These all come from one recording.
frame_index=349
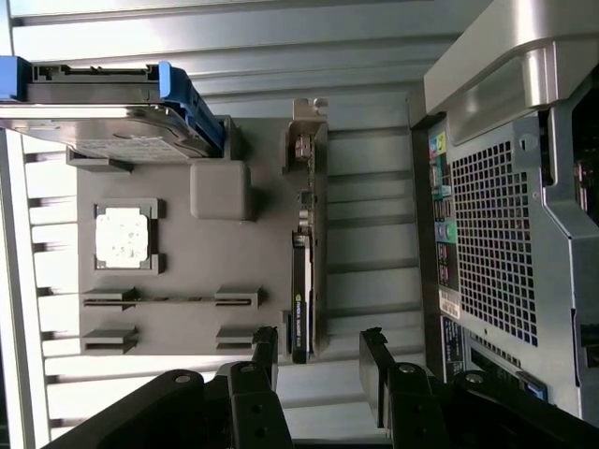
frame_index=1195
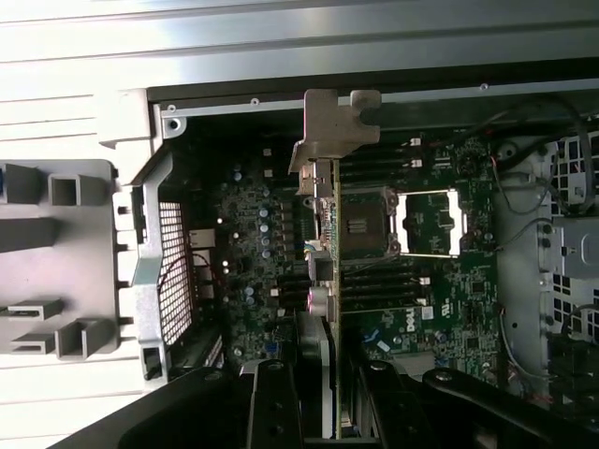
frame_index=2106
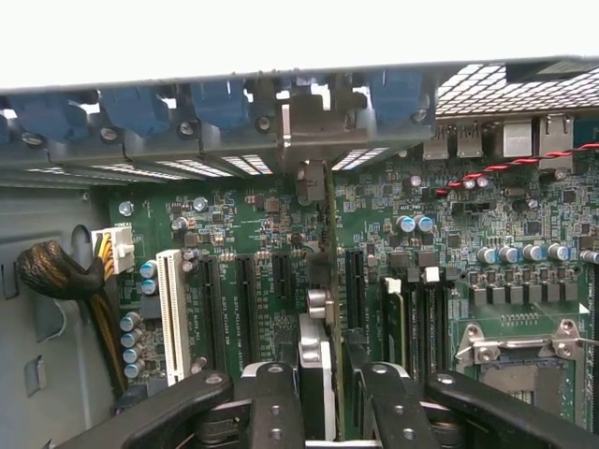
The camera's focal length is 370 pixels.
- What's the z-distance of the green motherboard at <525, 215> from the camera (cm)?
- Approx. 21 cm.
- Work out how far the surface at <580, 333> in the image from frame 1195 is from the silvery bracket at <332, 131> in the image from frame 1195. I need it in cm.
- Approx. 37 cm.
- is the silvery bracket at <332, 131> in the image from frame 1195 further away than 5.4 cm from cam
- Yes.
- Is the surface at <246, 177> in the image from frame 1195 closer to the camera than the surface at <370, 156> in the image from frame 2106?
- No.
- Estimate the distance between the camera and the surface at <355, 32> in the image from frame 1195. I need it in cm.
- Approx. 38 cm.
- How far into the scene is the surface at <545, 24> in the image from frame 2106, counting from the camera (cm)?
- Approx. 6 cm.
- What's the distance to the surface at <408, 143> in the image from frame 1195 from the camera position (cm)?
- Approx. 36 cm.
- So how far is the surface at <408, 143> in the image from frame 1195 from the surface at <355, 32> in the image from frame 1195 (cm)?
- Approx. 13 cm.
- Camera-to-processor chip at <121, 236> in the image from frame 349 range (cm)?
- Approx. 31 cm.
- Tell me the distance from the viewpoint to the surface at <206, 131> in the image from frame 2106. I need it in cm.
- Approx. 10 cm.
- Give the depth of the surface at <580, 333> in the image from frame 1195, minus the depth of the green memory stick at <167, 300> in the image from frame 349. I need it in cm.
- 5 cm.
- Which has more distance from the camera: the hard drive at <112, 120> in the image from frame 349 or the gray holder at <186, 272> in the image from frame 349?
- The gray holder.
